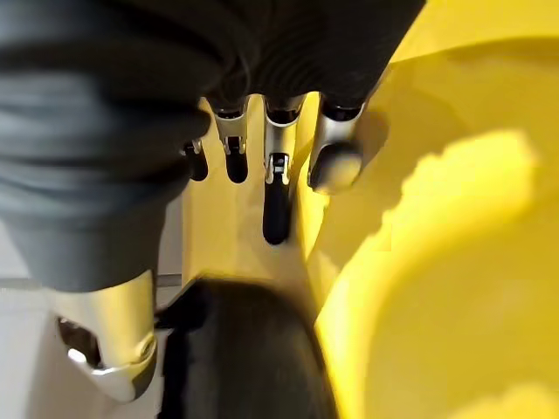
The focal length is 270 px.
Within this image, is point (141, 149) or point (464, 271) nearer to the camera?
point (141, 149)

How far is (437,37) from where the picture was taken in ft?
0.410

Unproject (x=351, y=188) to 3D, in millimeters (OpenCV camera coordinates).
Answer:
(44, -18, 142)

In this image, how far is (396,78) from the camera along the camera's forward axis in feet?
0.441

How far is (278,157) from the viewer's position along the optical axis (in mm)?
134

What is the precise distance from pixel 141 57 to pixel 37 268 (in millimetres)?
50

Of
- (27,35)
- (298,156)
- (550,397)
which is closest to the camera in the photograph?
(27,35)

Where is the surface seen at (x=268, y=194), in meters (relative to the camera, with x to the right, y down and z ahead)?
(0.001, -0.015, 0.147)

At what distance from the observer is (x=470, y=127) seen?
0.390 feet

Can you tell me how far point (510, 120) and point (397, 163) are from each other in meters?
0.044

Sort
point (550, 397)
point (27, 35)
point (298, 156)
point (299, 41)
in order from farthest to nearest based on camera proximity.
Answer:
point (298, 156) > point (550, 397) > point (299, 41) > point (27, 35)

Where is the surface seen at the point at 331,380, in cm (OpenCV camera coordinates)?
(3.1, 7.5, 13.1)

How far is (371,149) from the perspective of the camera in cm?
13.9

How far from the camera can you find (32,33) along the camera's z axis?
0.036m

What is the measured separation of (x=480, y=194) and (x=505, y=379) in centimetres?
7.2

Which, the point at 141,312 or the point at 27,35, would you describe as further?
the point at 141,312

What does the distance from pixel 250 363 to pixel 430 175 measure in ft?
0.379

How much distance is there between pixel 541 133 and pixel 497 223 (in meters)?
0.038

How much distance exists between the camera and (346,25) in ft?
0.197

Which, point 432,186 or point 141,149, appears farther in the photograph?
point 432,186

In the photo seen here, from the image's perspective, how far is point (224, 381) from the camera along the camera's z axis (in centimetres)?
11.2

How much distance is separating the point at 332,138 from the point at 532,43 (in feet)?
0.290

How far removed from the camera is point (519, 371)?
99mm
